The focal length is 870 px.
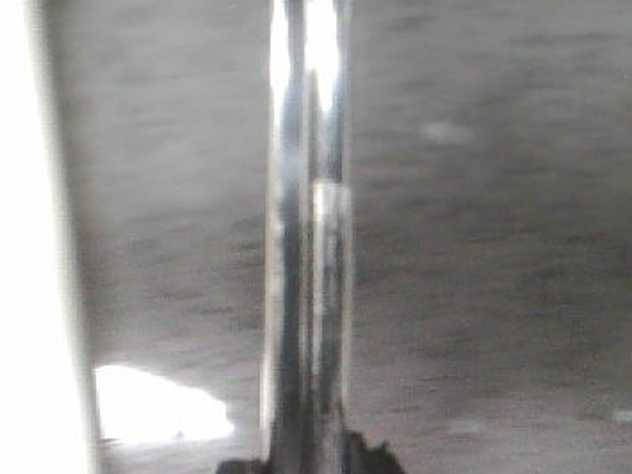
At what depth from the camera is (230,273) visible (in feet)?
0.65

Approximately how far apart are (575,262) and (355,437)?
91 mm

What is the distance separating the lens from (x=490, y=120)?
200 mm

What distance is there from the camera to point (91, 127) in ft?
0.64

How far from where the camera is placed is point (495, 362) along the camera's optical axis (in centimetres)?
20.4

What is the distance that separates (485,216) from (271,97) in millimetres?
55

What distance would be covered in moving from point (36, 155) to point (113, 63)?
0.087 feet

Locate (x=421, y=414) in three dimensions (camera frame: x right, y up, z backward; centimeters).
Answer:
(2.5, -4.1, -20.3)

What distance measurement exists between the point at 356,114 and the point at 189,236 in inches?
1.82

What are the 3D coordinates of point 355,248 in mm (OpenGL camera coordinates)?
(9, -3, -199)

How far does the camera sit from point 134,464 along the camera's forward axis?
20.0cm

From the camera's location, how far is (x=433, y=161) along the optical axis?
0.20 m

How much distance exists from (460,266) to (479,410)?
0.03 m

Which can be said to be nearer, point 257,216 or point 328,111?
point 328,111

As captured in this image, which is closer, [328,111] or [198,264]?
[328,111]

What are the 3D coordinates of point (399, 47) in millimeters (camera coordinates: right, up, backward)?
(18, 42, -198)

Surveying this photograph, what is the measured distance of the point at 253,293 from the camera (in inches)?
7.84

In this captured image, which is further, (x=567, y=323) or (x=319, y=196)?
(x=567, y=323)

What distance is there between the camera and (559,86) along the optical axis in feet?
0.66

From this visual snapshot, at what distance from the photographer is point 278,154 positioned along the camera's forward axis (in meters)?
0.19

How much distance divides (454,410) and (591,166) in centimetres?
6.4
